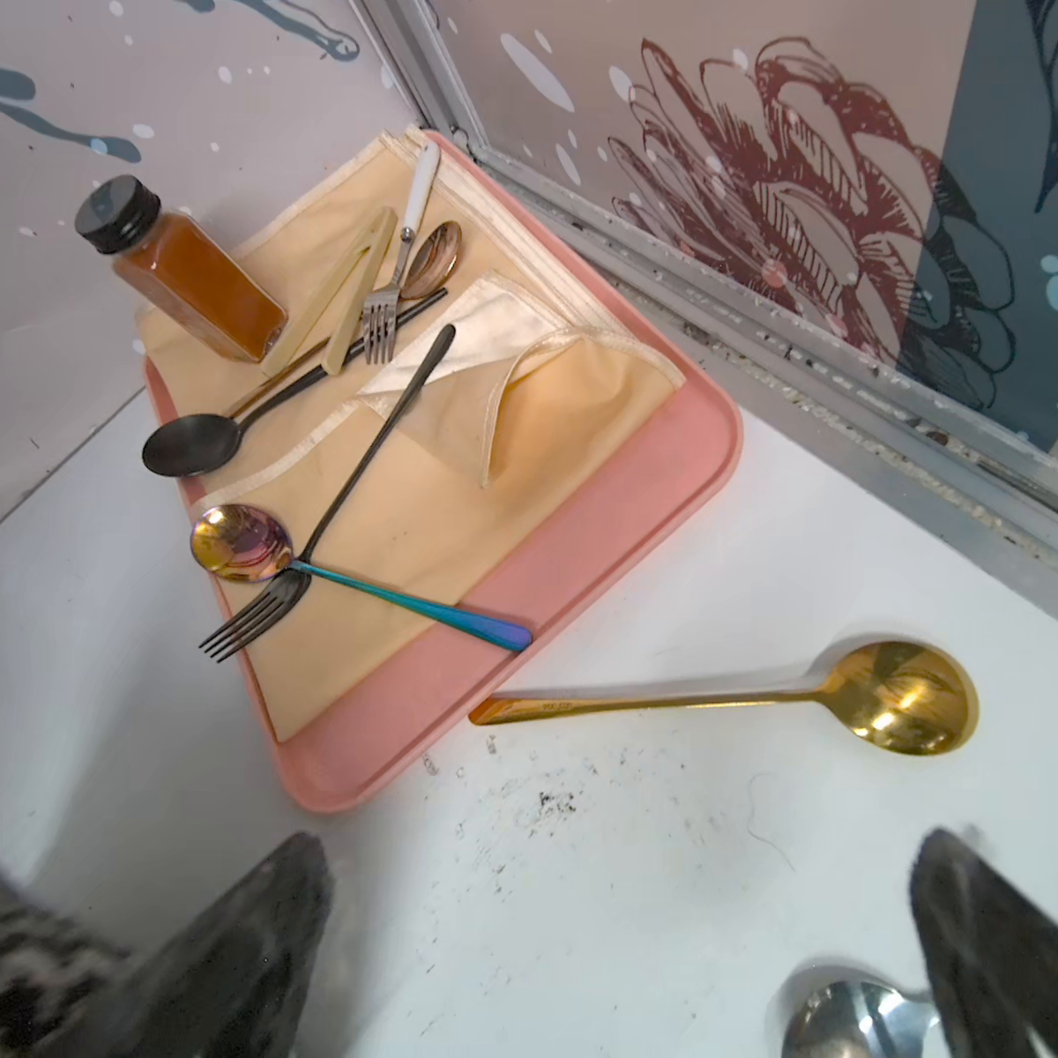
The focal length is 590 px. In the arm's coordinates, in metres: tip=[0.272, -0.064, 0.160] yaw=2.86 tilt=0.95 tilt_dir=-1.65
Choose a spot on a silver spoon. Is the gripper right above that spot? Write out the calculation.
Silver spoon: pixel (860, 1019)
Spot straight below the gripper: (717, 849)
Offset right in the picture ≈ 0.044 m
Offset up in the picture ≈ -0.047 m
Picture right, in the arm's axes = (cos(yaw), sin(yaw)) = (cos(2.86), sin(2.86)) = (-0.961, 0.278)
Picture up, in the arm's axes = (-sin(yaw), cos(yaw)) = (-0.278, -0.961)
Move = offset right × picture right + offset up × picture up = 0.044 × (-0.961, 0.278) + (-0.047) × (-0.278, -0.961) = (-0.029, 0.057) m
Target = tip + move = (0.272, -0.064) + (-0.029, 0.057) = (0.243, -0.007) m
Distance to move = √((-0.029)² + 0.057²) = 0.064 m
Lined up (within 0.02 m)? 0.064 ≥ 0.02, so no
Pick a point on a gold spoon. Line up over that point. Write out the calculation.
Gold spoon: pixel (895, 689)
Spot straight below the gripper: (717, 849)
Offset right in the picture ≈ 0.071 m
Offset up in the picture ≈ 0.052 m
Picture right, in the arm's axes = (cos(yaw), sin(yaw)) = (cos(2.86), sin(2.86)) = (-0.961, 0.278)
Picture up, in the arm's axes = (-sin(yaw), cos(yaw)) = (-0.278, -0.961)
Move = offset right × picture right + offset up × picture up = 0.071 × (-0.961, 0.278) + 0.052 × (-0.278, -0.961) = (-0.083, -0.030) m
Target = tip + move = (0.272, -0.064) + (-0.083, -0.030) = (0.189, -0.094) m
Distance to move = √((-0.083)² + (-0.030)²) = 0.088 m
Lined up to begin with (within 0.02 m)? 0.088 ≥ 0.02, so no
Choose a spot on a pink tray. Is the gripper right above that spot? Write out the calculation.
Pink tray: pixel (666, 472)
Spot straight below the gripper: (717, 849)
Offset right in the picture ≈ -0.014 m
Offset up in the picture ≈ 0.154 m
Picture right, in the arm's axes = (cos(yaw), sin(yaw)) = (cos(2.86), sin(2.86)) = (-0.961, 0.278)
Picture up, in the arm's axes = (-sin(yaw), cos(yaw)) = (-0.278, -0.961)
Move = offset right × picture right + offset up × picture up = -0.014 × (-0.961, 0.278) + 0.154 × (-0.278, -0.961) = (-0.029, -0.152) m
Target = tip + move = (0.272, -0.064) + (-0.029, -0.152) = (0.243, -0.216) m
Distance to move = √((-0.029)² + (-0.152)²) = 0.155 m
Lined up (within 0.02 m)? 0.155 ≥ 0.02, so no
